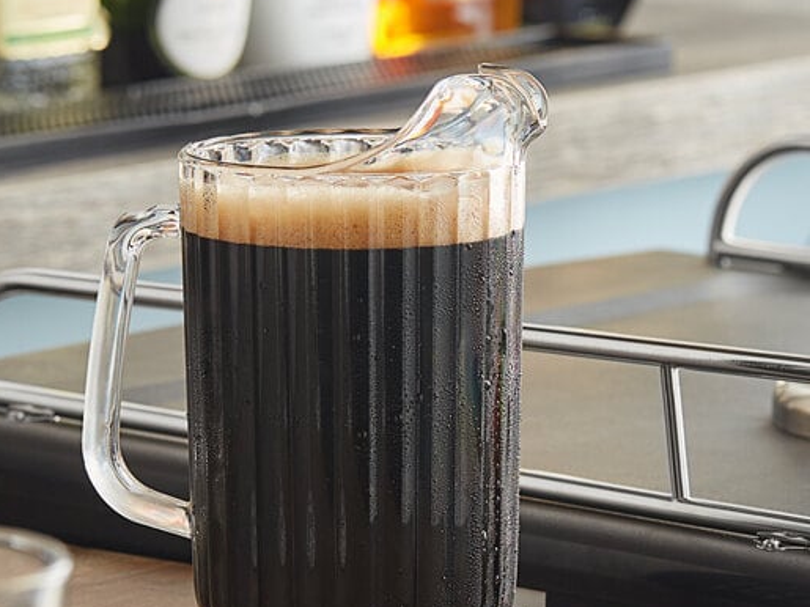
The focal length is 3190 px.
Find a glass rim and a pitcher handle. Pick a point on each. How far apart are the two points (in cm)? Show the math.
Glass rim: at (316, 169), depth ≈ 118.6 cm
Pitcher handle: at (110, 376), depth ≈ 125.1 cm
Difference in the image plane ≈ 11.2 cm
Depth difference = 125.1 - 118.6 = 6.5 cm
Total distance = sqrt(difference in the image plane^2 + depth difference^2) = sqrt(11.2^2 + 6.5^2) = 12.9 cm
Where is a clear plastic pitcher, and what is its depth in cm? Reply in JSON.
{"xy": [343, 389], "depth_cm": 119.3}
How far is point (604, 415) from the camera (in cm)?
146.9
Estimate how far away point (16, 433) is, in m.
1.457
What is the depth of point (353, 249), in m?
1.178
